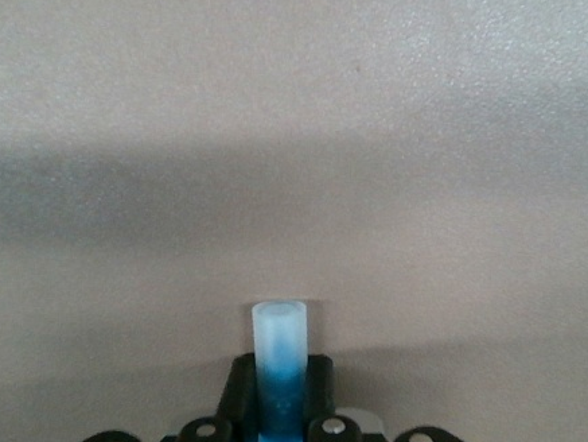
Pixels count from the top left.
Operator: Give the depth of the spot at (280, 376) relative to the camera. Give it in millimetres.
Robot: 145 mm
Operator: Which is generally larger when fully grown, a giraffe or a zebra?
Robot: A giraffe.
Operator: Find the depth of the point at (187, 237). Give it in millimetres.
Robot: 153 mm
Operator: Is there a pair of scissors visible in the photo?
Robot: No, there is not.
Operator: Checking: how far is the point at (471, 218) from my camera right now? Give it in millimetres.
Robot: 147 mm
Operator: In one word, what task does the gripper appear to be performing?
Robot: Holding
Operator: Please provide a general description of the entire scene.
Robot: A black gripper at the bottom of the view has a translucent cylindrical object, blue below and whitish at the top, between its fingers. Behind it is a plain greyish-beige surface crossed by soft, broad shadows. Nothing else stands out on the surface.
